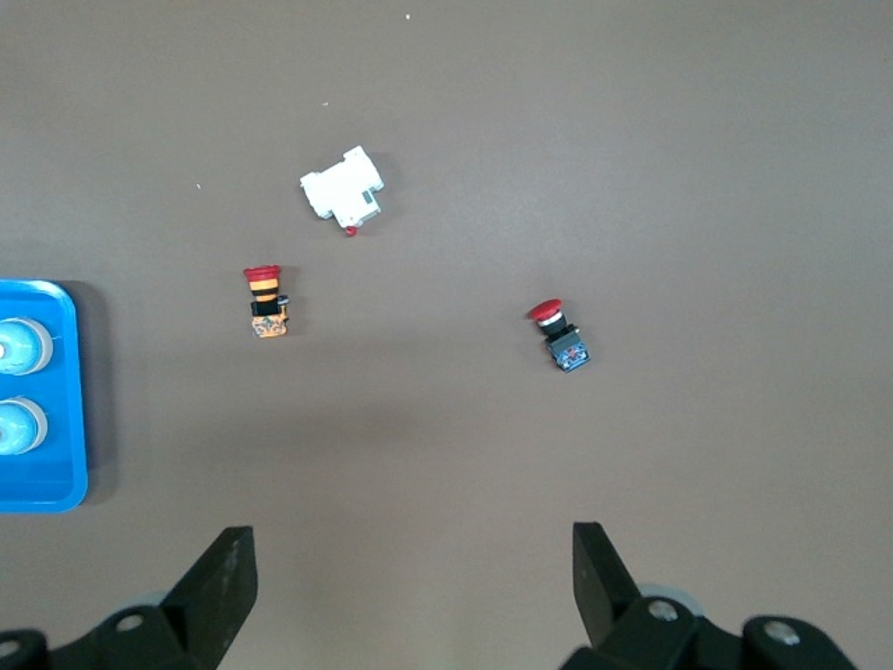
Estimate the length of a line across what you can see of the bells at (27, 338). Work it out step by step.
Physical span ≈ 6.0 cm
Edge pixels: (27, 318), (27, 373)
Span in the image = 373 - 318 = 55 px
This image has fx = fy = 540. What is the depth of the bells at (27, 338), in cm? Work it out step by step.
Depth = focal length × physical span / span in the image = 540 × 6.0 / 55 = 58.9 cm
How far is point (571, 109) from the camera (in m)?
0.592
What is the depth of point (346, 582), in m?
0.659
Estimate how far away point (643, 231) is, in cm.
61.1
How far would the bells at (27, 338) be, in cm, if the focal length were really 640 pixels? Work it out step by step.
Depth = focal length × physical span / span in the image = 640 × 6.0 / 55 = 69.8 cm
